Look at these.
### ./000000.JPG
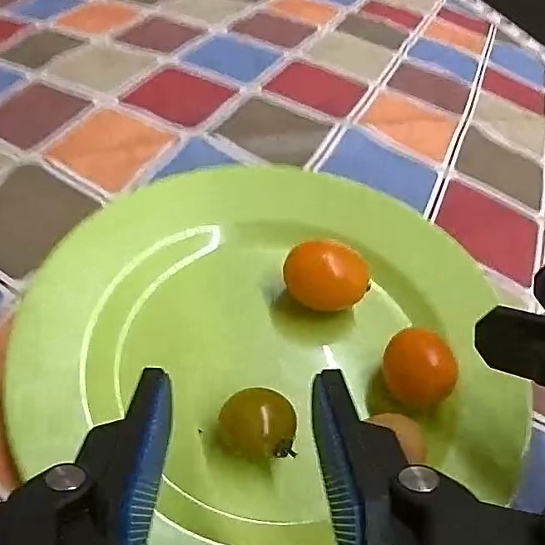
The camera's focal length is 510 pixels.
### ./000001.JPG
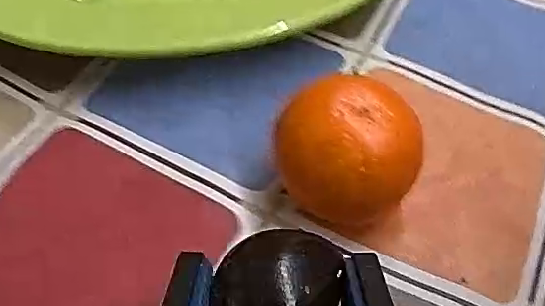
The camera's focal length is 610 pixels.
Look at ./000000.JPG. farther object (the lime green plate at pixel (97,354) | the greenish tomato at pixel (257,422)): lime green plate
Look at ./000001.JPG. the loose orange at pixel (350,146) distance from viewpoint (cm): 15
